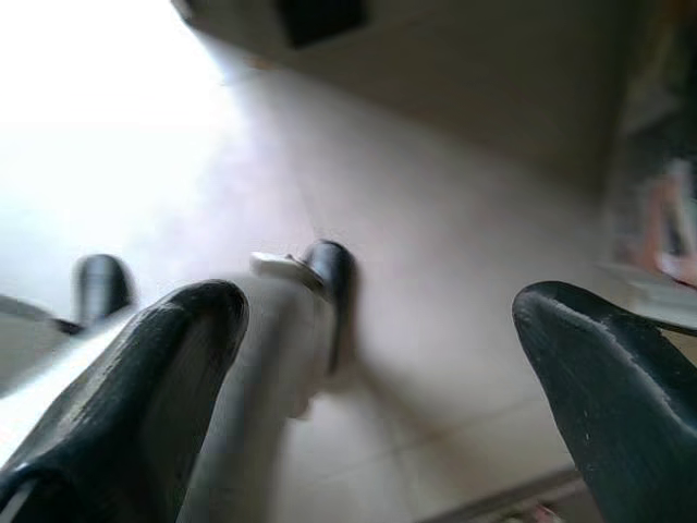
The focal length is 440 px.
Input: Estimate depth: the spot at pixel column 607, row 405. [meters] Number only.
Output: 0.070
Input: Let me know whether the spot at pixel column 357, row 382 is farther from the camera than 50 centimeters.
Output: yes
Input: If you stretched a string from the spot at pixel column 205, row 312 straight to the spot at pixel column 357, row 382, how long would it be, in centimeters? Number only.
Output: 57.5
